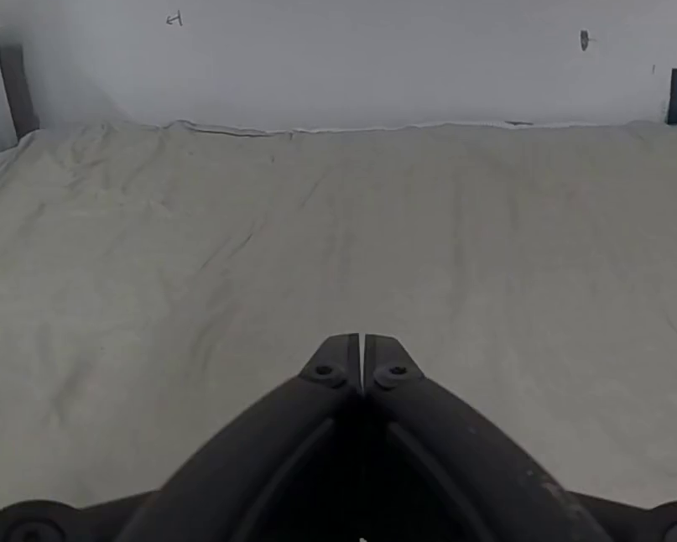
Prompt: What is the depth value of the surface at (13, 190)?
Response: 31.7 in

Prompt: Where along the depth axis is the surface at (307, 211), counting from the camera?
Response: 27.1 in

Prompt: I want to know how far the surface at (451, 201) is from the camera.
Response: 26.3 in

Prompt: Give me the depth of the surface at (482, 89).
Response: 37.9 in

Prompt: Say the depth of the surface at (137, 386).
Response: 16.8 in

Prompt: what is distance of the surface at (285, 136) to the camera
Response: 38.7 in

